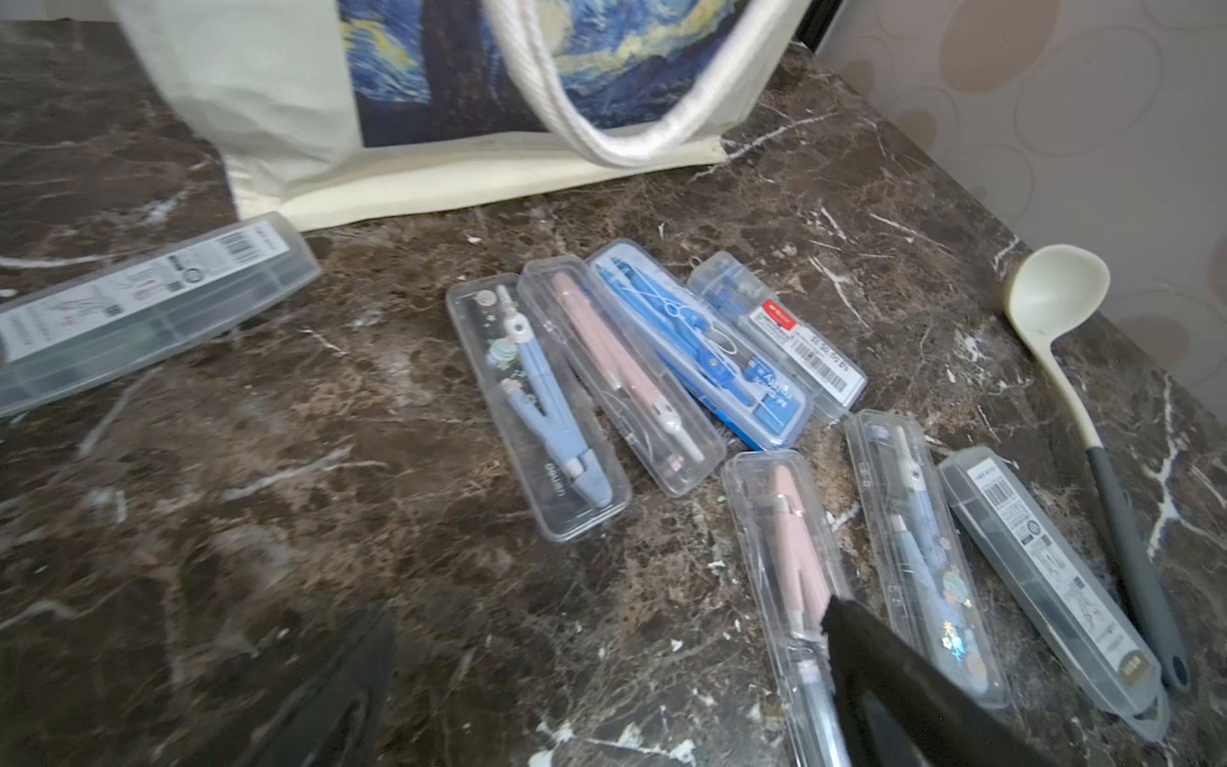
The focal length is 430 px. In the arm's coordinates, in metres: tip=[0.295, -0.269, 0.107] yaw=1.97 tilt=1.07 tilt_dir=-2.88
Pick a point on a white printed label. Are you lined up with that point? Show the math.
White printed label: pixel (130, 294)
Going straight down, the gripper lands at: (548, 651)
Gap right in the image ~ -0.195 m
Gap up in the image ~ 0.122 m
Image right, in the arm's axes = (cos(yaw), sin(yaw)) = (cos(1.97), sin(1.97)) = (-0.389, 0.921)
Image up, in the arm's axes = (-sin(yaw), cos(yaw)) = (-0.921, -0.389)
Move = gap right * image right + gap up * image up = -0.195 * (-0.389, 0.921) + 0.122 * (-0.921, -0.389) = (-0.037, -0.227) m
New position = tip + move = (0.295, -0.269) + (-0.037, -0.227) = (0.258, -0.496) m
Length of the move = sqrt((-0.037)**2 + (-0.227)**2) = 0.230 m
Lined up (within 0.02 m)? 0.230 >= 0.02, so no
